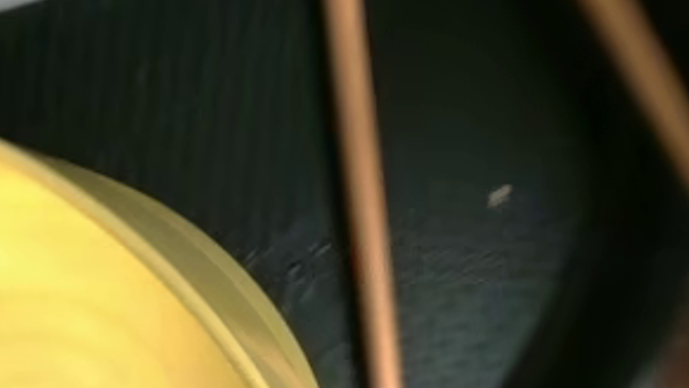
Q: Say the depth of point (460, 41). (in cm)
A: 19cm
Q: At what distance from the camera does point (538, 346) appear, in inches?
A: 8in
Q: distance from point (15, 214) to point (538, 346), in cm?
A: 13cm
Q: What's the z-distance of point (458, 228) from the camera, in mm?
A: 190mm
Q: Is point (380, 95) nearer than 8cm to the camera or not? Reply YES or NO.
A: NO
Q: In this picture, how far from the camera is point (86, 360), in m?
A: 0.13m
